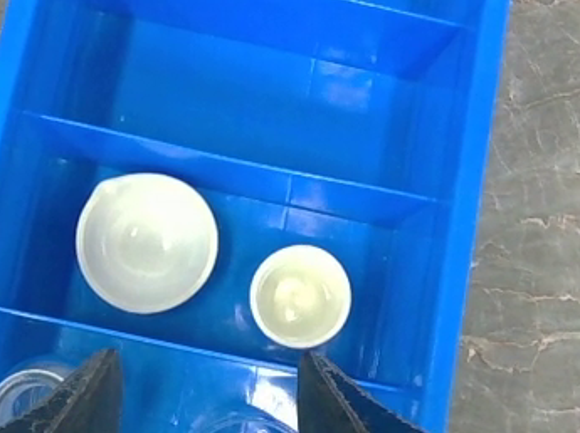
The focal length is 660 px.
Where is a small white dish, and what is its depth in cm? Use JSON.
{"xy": [147, 245], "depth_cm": 30.7}
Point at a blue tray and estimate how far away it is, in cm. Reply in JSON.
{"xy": [278, 41], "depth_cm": 33.6}
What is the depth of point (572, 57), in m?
0.360
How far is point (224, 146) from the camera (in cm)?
33.8
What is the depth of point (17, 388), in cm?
24.0
